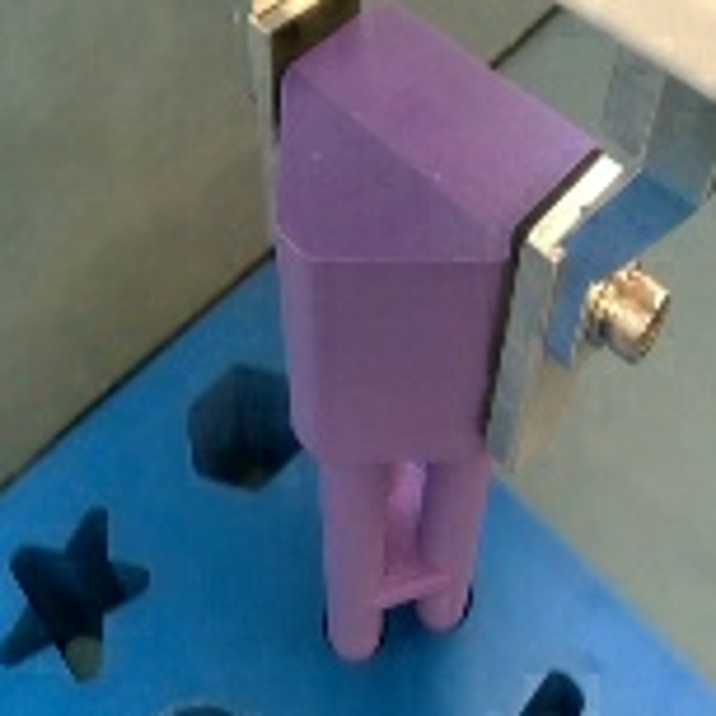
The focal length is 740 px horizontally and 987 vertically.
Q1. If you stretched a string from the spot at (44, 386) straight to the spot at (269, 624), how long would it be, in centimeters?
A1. about 14.4cm

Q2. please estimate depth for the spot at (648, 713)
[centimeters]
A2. about 19.1cm

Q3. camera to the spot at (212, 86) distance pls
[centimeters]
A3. about 34.7cm

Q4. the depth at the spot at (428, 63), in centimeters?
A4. about 13.5cm

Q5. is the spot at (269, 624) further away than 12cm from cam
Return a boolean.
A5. true

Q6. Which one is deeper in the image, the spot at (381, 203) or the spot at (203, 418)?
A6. the spot at (203, 418)

